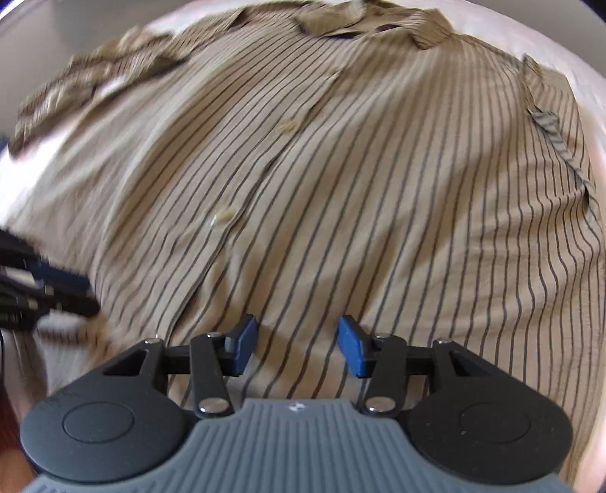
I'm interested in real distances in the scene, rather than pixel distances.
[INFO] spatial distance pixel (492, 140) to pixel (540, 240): 11.0 centimetres
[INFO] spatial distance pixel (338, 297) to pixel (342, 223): 4.9 centimetres
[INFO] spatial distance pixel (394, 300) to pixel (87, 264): 23.8 centimetres
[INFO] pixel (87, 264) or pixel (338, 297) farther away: pixel (87, 264)
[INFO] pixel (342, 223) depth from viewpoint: 17.9 centimetres
